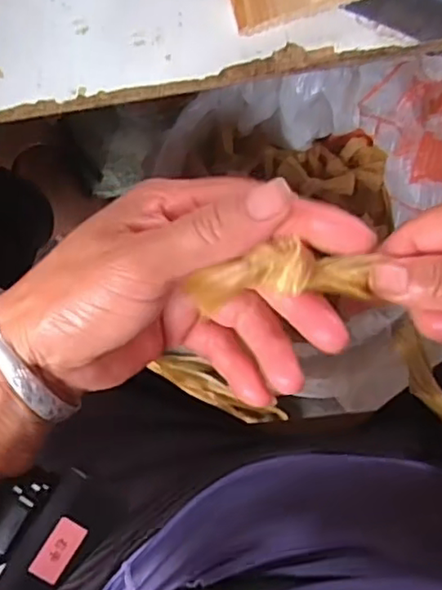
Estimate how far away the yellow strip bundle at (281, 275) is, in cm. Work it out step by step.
Edge pixels: (182, 281), (380, 261)
True size ≈ 7.9 cm
Size in the image = √((380 − 182)² + (281 − 261)²) = 199 px
Focal length ≈ 620 px
Depth = focal length × true size / size in the image = 620 × 7.9 / 199 = 24.6 cm
